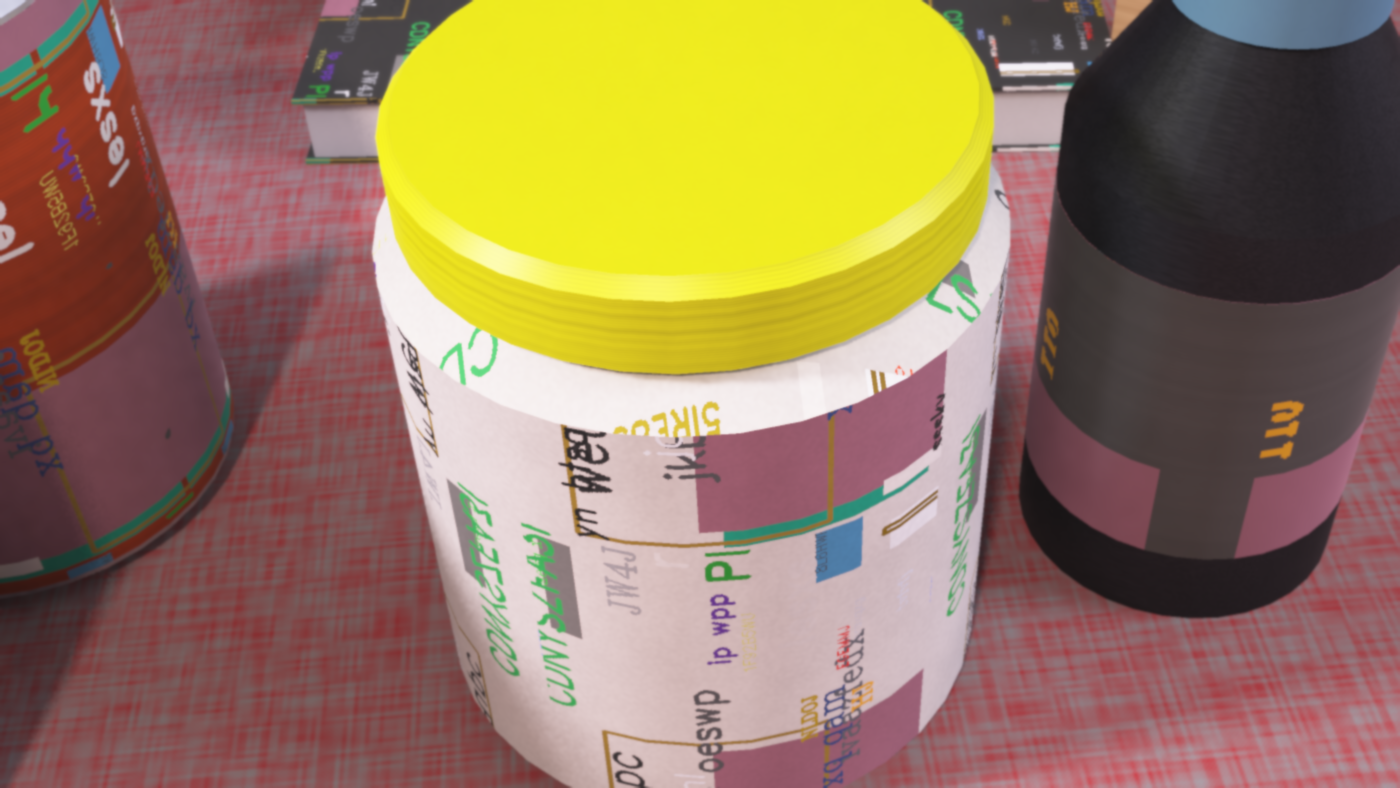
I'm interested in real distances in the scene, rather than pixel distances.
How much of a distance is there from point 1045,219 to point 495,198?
0.190 m

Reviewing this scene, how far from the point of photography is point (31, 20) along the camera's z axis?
0.811 feet

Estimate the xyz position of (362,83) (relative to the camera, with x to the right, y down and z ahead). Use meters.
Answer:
(-0.075, -0.069, 0.388)

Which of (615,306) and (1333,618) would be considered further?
(1333,618)

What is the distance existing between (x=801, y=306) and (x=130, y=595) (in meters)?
0.159

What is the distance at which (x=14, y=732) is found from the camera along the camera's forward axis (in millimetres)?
284

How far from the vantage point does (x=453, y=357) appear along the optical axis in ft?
0.706

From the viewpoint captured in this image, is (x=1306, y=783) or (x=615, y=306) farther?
(x=1306, y=783)

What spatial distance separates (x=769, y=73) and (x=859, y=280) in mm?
38

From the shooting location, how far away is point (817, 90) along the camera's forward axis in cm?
22.1

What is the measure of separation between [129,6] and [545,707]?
0.274 metres

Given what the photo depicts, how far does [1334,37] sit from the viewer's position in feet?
0.750

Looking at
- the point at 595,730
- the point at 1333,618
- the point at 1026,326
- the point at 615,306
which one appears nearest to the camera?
the point at 615,306

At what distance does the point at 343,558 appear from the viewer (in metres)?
0.309

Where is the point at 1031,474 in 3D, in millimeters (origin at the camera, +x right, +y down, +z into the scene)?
(57, 14, 300)

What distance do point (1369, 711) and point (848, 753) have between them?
0.086 meters

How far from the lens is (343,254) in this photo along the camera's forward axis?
37.2 cm

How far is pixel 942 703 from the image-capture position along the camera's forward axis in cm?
27.3

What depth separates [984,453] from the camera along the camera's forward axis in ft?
0.814

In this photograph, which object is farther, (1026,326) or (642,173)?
(1026,326)

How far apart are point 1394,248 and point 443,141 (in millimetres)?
132

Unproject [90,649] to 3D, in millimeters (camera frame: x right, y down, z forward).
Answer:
(-103, 43, 296)

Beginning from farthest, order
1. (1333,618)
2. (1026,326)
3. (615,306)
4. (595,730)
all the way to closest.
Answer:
(1026,326) → (1333,618) → (595,730) → (615,306)
